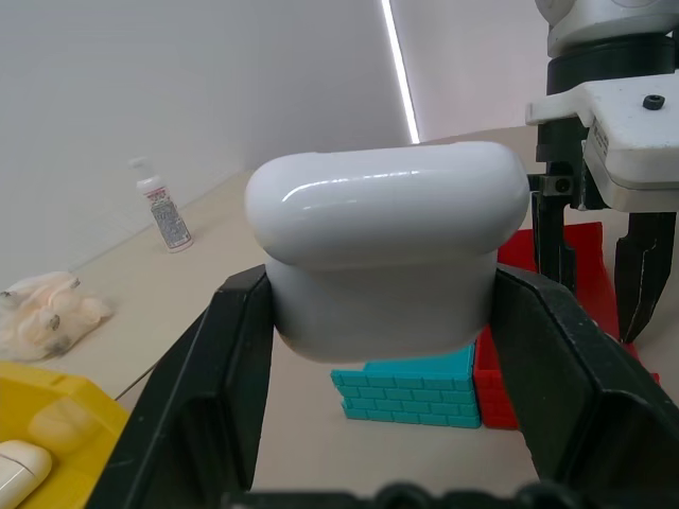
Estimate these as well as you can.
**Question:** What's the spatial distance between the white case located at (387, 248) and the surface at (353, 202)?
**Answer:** 1.0 cm.

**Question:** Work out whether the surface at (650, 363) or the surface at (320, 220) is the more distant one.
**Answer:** The surface at (650, 363).

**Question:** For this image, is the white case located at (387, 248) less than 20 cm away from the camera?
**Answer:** Yes.

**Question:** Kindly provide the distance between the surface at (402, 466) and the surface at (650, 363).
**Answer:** 12.6 cm.

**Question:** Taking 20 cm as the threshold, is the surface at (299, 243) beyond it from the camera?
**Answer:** No.

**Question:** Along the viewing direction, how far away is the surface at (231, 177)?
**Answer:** 89.3 cm.

